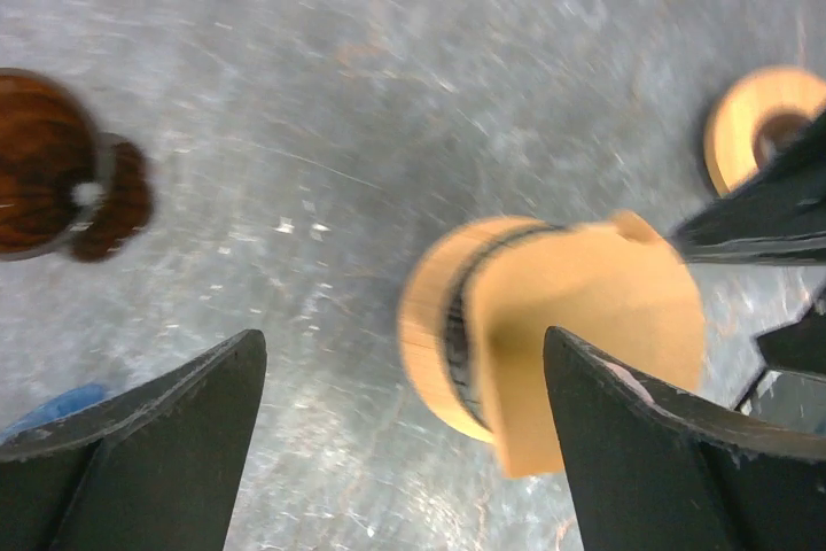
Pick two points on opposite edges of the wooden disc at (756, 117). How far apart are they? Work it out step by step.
Real span ≈ 10.7 cm
Edge pixels: (707, 164), (807, 71)
Apparent span = sqrt((807 - 707)^2 + (164 - 71)^2) = 137 px
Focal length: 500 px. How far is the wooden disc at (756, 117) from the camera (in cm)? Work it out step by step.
Depth = focal length * real span / apparent span = 500 * 10.7 / 137 = 39.1 cm
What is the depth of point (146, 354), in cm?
34.6
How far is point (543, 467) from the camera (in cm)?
18.2
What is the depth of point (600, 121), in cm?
38.4
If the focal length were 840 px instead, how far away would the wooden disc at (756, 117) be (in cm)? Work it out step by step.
Depth = focal length * real span / apparent span = 840 * 10.7 / 137 = 65.6 cm
